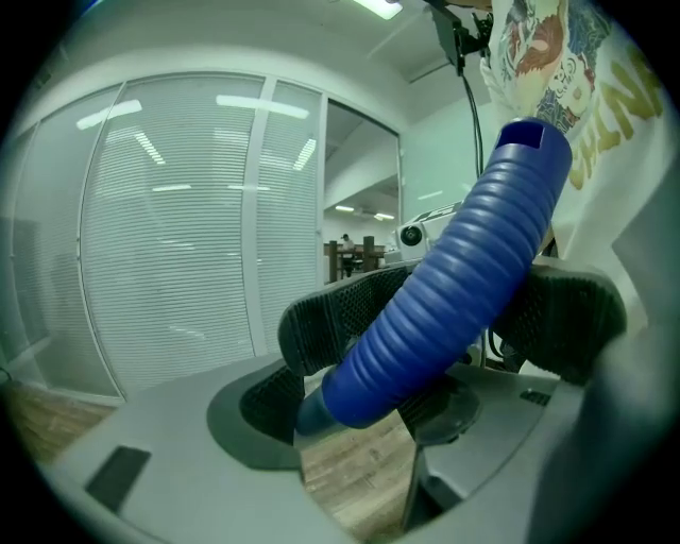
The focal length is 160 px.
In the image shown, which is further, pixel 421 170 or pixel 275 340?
pixel 421 170

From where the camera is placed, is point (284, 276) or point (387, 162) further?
point (387, 162)

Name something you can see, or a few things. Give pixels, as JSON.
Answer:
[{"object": "blue ribbed grip", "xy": [446, 277]}]

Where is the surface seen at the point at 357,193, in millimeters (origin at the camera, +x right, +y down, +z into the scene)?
(265, -1571, 3086)

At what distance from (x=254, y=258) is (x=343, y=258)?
3894 mm

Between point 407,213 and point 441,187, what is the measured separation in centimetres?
43.9

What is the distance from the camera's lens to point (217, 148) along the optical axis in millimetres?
701

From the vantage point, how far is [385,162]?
2.276 metres

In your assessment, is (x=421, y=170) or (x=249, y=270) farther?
(x=421, y=170)

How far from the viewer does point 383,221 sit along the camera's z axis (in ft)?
14.831

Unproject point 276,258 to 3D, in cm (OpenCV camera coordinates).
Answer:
(-44.8, -7.8, 101.0)

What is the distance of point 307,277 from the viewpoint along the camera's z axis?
1.139 metres

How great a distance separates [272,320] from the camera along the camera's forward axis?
1.032 m

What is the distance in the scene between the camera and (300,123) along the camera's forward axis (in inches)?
37.00

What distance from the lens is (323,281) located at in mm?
1208

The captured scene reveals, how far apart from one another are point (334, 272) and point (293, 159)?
3.532m

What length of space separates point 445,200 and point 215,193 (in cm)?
174.9

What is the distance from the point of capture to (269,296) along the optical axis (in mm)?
1009
